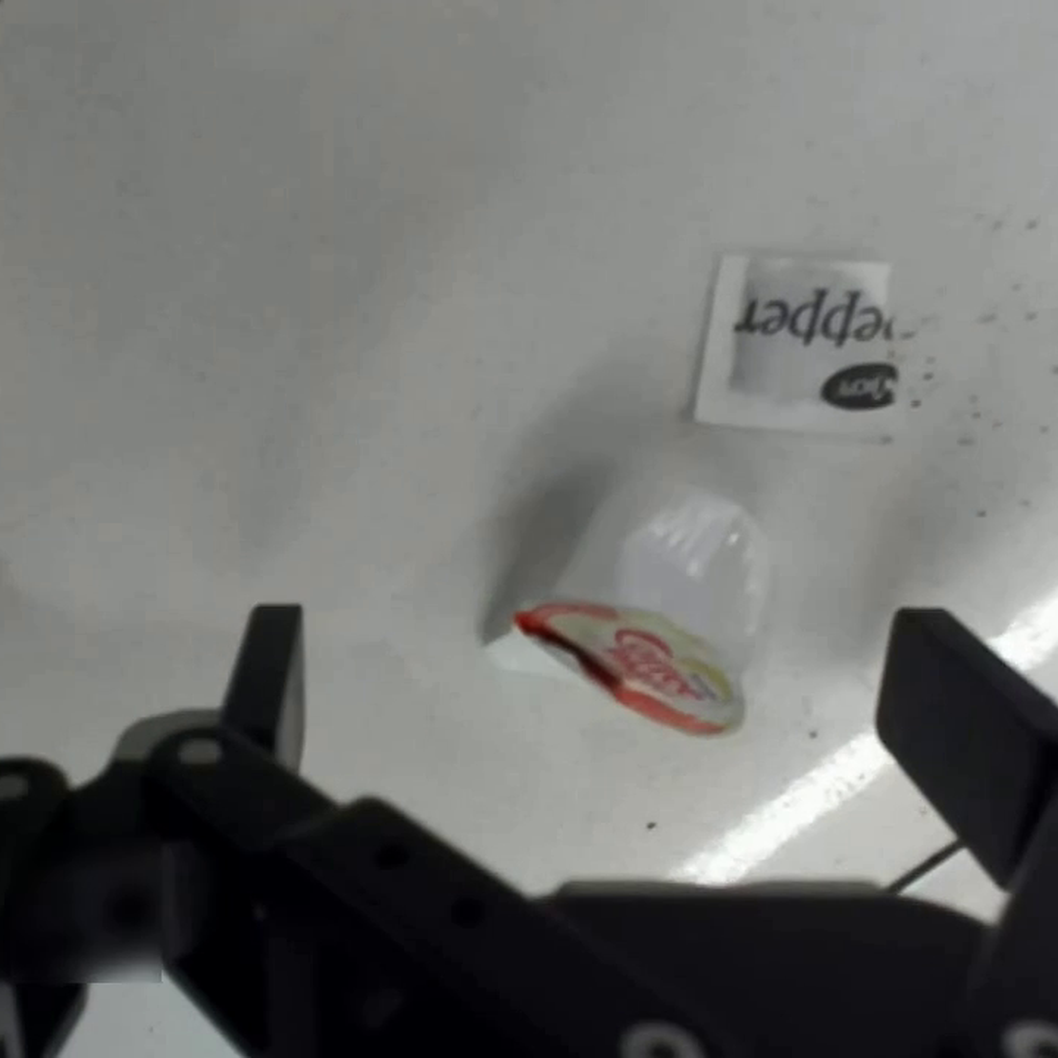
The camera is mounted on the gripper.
> How wide is the torn pepper packet @ [800, 347] from the gripper's point of view?
28 mm
> What depth would a depth sensor at the camera report for the torn pepper packet @ [800, 347]?
162 mm
